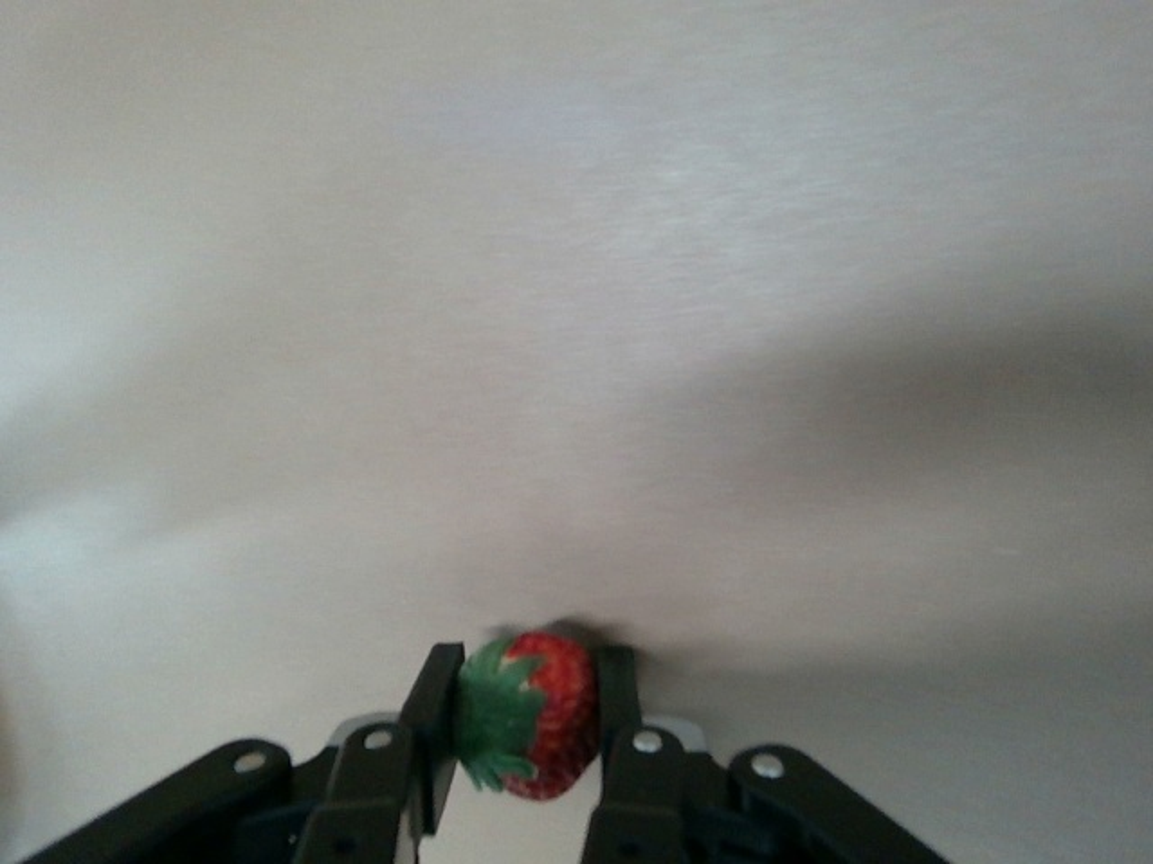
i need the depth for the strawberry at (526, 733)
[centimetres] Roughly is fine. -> Roughly 13 cm from the viewpoint.
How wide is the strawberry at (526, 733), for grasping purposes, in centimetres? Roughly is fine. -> I'd put it at 3 cm.
